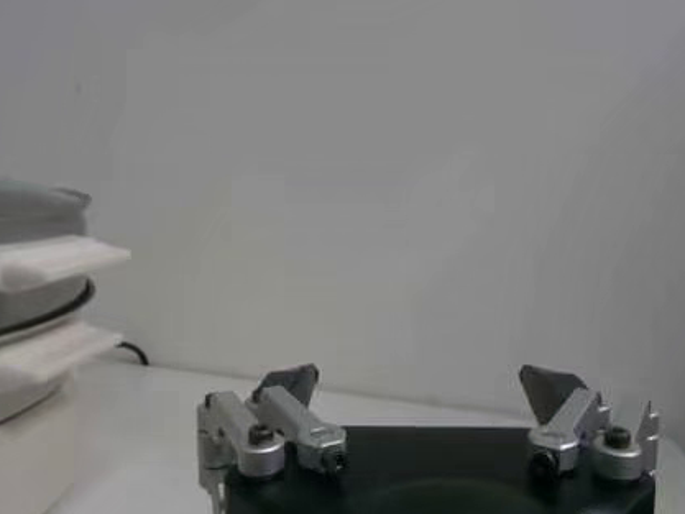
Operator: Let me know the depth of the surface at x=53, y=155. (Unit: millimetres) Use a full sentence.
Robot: The camera sees the surface at x=53, y=155 at a depth of 681 millimetres.
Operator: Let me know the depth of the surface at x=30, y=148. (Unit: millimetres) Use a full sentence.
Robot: The camera sees the surface at x=30, y=148 at a depth of 687 millimetres.
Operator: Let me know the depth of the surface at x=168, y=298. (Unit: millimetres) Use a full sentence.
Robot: The camera sees the surface at x=168, y=298 at a depth of 662 millimetres.
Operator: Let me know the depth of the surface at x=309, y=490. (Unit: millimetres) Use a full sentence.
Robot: The camera sees the surface at x=309, y=490 at a depth of 136 millimetres.
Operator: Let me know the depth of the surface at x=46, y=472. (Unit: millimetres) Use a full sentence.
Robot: The camera sees the surface at x=46, y=472 at a depth of 381 millimetres.
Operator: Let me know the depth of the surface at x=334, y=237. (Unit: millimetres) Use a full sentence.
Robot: The camera sees the surface at x=334, y=237 at a depth of 598 millimetres.
